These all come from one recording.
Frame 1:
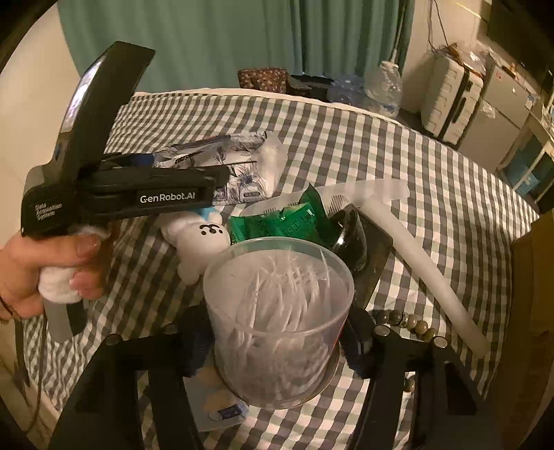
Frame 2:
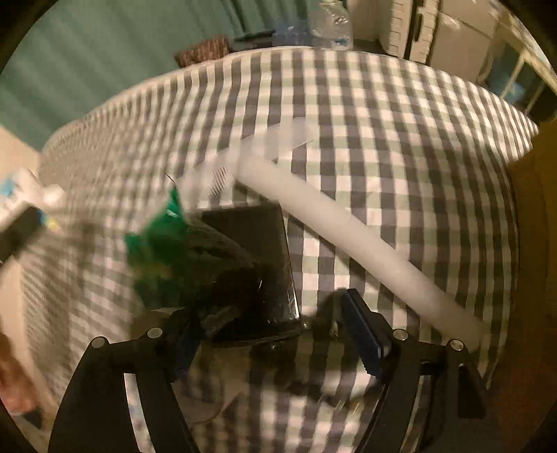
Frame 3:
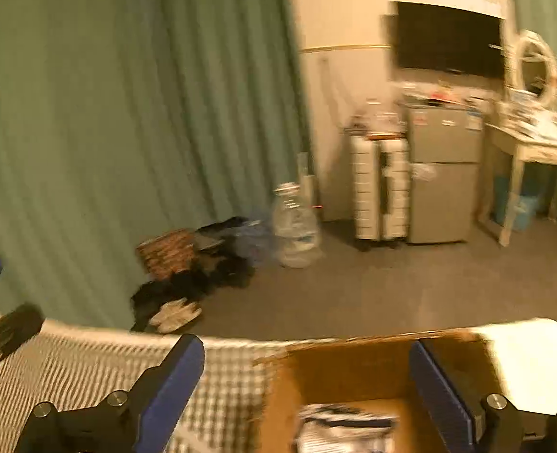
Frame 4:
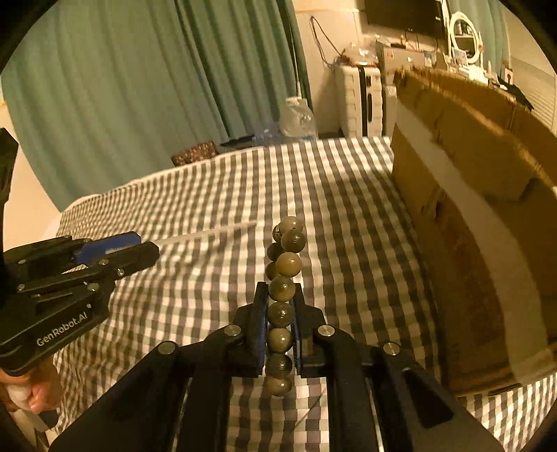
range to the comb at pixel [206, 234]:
9.5 inches
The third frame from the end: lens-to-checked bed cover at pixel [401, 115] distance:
4.4 inches
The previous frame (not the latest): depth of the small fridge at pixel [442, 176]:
52.9 inches
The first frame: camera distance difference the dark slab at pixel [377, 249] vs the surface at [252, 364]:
2.6 inches
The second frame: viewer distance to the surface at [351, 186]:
4.4 inches
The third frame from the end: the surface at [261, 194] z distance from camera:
4.6 inches
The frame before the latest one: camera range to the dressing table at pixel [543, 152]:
42.1 inches
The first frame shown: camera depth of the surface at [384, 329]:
3.0 inches
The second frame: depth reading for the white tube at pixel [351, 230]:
4.0 inches
